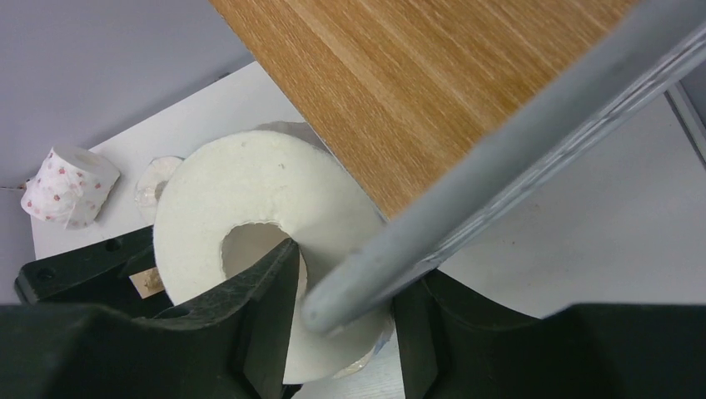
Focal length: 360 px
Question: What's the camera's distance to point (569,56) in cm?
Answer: About 9.1 centimeters

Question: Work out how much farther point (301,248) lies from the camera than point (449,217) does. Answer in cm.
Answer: About 3.7 centimeters

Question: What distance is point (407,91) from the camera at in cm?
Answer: About 10.3 centimeters

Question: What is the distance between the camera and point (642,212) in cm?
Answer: About 41.8 centimeters

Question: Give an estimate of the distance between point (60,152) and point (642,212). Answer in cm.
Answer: About 86.4 centimeters

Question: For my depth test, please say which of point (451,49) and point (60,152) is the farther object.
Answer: Point (60,152)

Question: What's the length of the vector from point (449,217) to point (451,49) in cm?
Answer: About 4.7 centimeters

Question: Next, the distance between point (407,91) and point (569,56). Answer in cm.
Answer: About 4.1 centimeters

